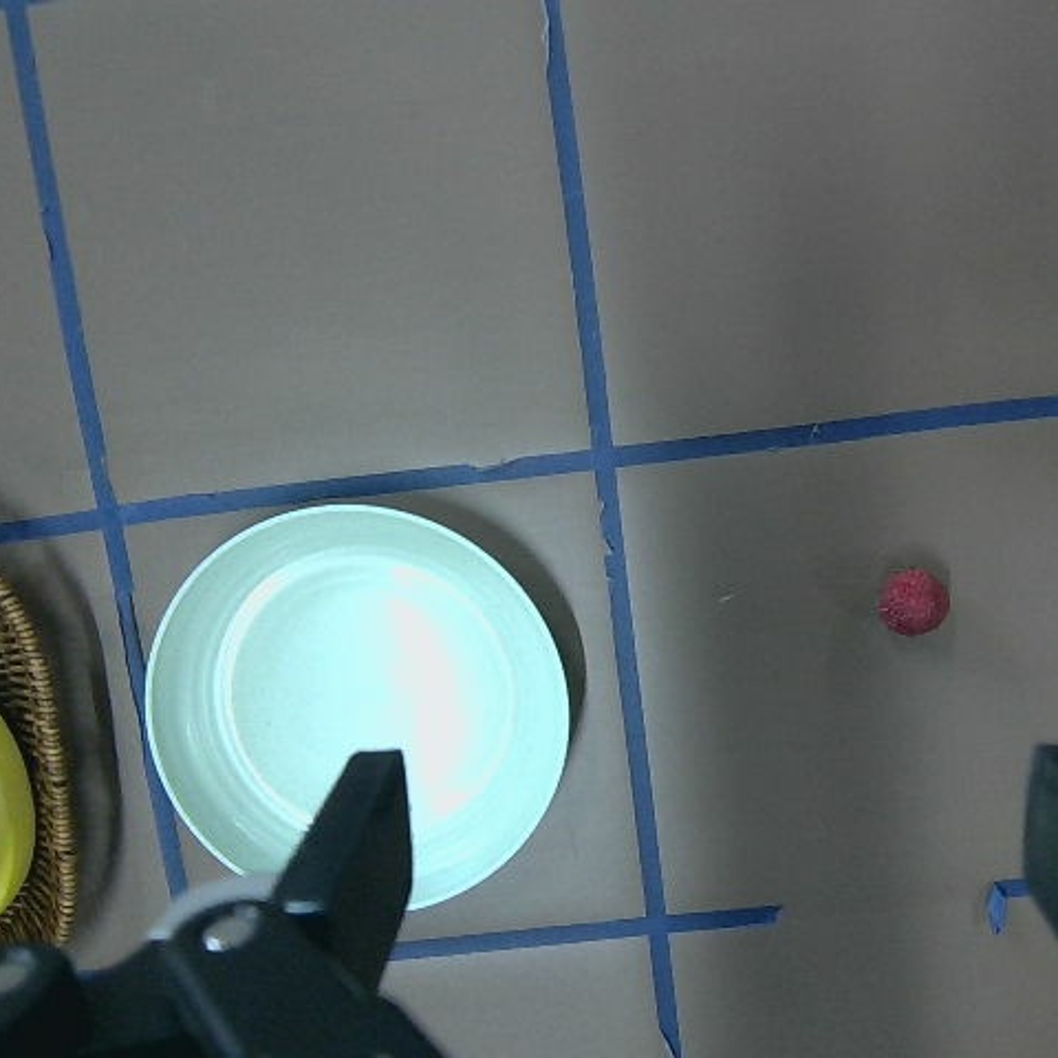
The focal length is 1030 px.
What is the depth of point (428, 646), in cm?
49.3
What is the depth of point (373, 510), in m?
0.467
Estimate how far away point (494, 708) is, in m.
0.495
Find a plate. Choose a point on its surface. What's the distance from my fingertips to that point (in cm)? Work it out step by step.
Where the fingertips would meet: at (715, 775), depth: about 15.9 cm
Plate: at (358, 702), depth: about 49.7 cm
Ahead = object depth - fingertip depth = 49.7 - 15.9 = 33.8 cm
Right of the fingertips: about -14.8 cm
Down from the fingertips: about 4.7 cm
Distance = sqrt(ahead^2 + right^2 + down^2) = sqrt(33.8^2 + (-14.8)^2 + 4.7^2) = 37.2 cm
